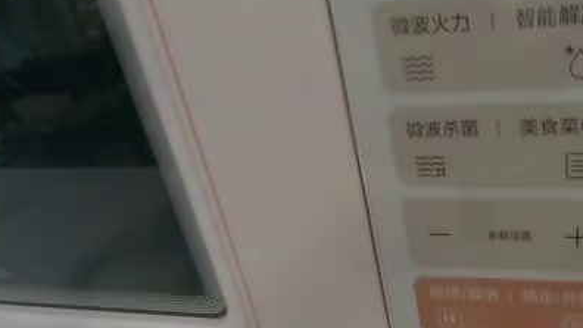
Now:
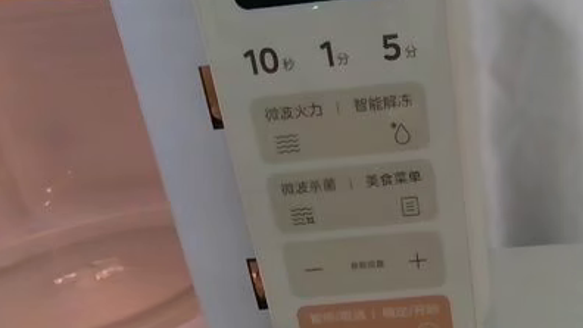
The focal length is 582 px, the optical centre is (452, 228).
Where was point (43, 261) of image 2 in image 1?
hidden
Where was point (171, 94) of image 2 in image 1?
out of view
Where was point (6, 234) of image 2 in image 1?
hidden
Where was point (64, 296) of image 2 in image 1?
hidden
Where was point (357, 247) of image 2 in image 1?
[498, 212]
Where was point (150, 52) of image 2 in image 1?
out of view
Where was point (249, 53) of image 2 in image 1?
out of view
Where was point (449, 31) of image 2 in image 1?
out of view
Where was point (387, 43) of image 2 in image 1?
out of view
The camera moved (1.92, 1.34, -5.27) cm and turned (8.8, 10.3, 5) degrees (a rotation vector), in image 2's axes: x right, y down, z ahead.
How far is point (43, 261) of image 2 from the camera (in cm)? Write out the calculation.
Match in image 1: hidden, so can't triangulate
Estimated depth ≈ 42.3 cm
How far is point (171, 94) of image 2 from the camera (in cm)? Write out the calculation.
Match in image 1: out of view, so can't triangulate
Estimated depth ≈ 19.1 cm
